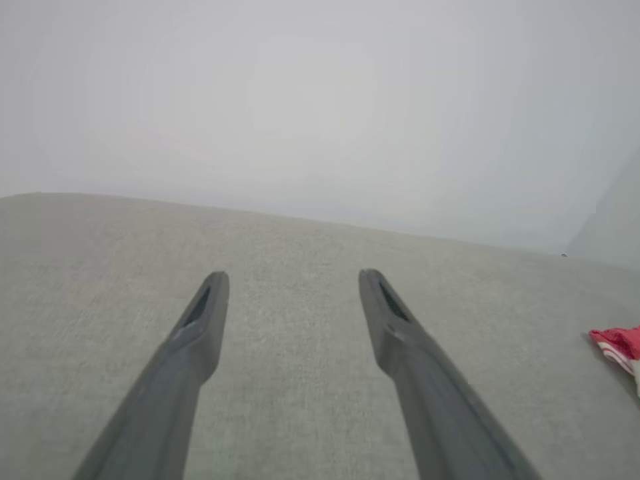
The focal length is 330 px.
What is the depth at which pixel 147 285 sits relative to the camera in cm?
25.1

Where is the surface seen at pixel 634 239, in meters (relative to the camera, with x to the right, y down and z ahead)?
(0.691, -0.002, 0.740)

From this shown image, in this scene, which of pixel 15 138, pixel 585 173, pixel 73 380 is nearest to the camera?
pixel 73 380

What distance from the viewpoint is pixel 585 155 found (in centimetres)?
62.5

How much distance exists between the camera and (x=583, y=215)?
708 mm

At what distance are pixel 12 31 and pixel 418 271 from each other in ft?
1.90

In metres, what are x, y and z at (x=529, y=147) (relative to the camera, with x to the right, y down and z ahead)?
(0.369, -0.166, 0.592)

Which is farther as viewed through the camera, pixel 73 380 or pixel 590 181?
pixel 590 181

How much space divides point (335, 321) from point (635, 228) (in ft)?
2.73

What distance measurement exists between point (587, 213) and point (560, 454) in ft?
2.21

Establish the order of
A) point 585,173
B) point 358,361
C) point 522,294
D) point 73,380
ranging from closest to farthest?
point 73,380, point 358,361, point 522,294, point 585,173

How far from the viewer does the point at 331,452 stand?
17.5cm

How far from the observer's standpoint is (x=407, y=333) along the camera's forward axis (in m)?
0.07

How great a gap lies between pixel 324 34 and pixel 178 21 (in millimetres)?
194

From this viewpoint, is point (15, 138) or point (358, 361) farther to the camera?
point (15, 138)

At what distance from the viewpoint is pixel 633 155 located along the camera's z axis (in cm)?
64.6

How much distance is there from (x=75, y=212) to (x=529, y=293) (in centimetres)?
48.5

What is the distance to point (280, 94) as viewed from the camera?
46.9 cm

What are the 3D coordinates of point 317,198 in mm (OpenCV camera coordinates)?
(-7, -75, 571)

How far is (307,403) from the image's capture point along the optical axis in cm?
19.4

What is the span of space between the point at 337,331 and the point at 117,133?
0.44 metres

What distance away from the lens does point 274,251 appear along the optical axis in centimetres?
32.2

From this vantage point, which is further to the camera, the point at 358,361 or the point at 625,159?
the point at 625,159
